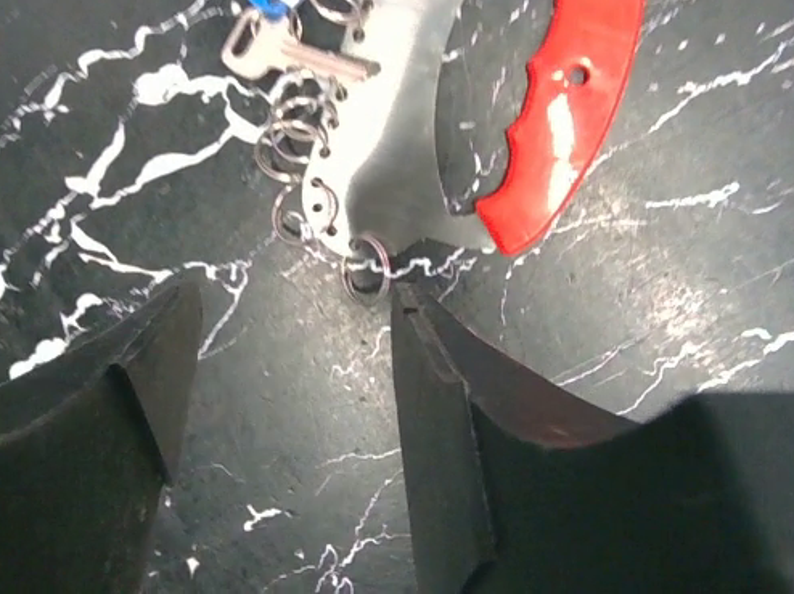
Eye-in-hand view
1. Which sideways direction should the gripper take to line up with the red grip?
right
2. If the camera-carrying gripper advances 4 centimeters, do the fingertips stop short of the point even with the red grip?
yes
